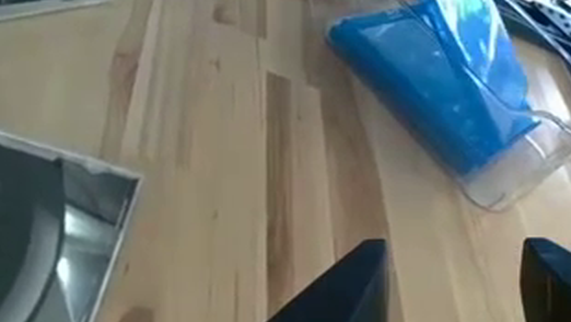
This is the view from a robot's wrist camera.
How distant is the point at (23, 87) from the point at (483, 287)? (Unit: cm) About 31.4 cm apart.
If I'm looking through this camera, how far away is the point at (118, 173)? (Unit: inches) About 14.0 in.
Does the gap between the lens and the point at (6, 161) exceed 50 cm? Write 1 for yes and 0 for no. 0
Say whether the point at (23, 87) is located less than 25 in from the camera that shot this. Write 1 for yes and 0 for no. 1
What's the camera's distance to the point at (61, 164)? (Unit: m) Close to 0.345 m.
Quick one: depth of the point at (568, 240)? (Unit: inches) 18.9 in from the camera.
